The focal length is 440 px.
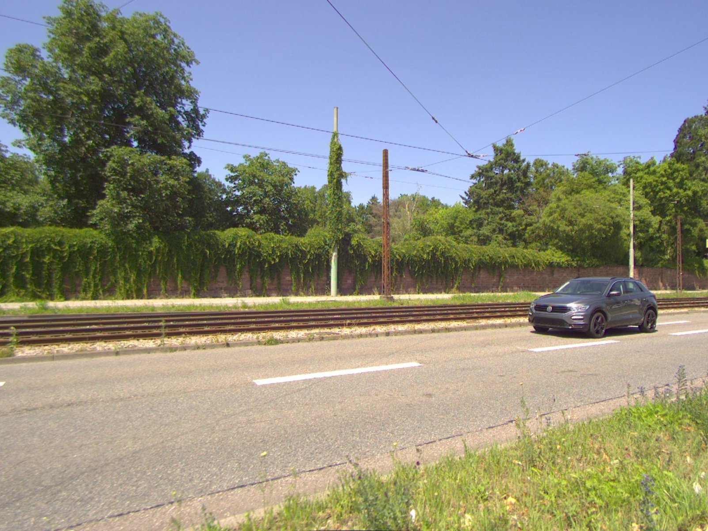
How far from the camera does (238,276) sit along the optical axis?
72.9ft

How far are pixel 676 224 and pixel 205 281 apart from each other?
46917 mm

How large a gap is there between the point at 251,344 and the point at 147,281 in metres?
13.4

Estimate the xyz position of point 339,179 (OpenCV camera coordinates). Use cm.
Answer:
(-81, -472, 2501)

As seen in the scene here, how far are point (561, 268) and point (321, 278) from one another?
22990 millimetres

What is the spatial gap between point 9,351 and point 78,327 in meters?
3.35

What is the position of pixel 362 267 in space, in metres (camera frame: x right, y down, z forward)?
(0.51, 0.14, 26.14)

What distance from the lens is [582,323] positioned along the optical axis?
11481 millimetres

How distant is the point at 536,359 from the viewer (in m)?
7.62

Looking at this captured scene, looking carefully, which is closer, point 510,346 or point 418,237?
point 510,346

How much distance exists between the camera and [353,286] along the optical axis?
84.7 ft

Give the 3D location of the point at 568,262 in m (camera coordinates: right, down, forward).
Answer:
(18.34, -0.24, 37.13)

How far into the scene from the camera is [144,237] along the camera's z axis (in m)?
19.8

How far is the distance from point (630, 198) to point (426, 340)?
42.5 meters

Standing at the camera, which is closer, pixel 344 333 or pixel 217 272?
pixel 344 333

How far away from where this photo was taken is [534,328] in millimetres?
11964

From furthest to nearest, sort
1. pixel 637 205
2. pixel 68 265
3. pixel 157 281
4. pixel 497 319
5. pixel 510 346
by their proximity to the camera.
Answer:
1. pixel 637 205
2. pixel 157 281
3. pixel 68 265
4. pixel 497 319
5. pixel 510 346

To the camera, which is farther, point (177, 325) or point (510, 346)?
point (177, 325)

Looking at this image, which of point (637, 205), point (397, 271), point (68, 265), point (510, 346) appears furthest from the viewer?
point (637, 205)

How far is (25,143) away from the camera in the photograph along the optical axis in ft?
70.2

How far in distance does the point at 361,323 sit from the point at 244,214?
1591 cm

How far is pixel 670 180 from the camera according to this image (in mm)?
44281

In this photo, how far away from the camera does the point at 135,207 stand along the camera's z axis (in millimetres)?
19715
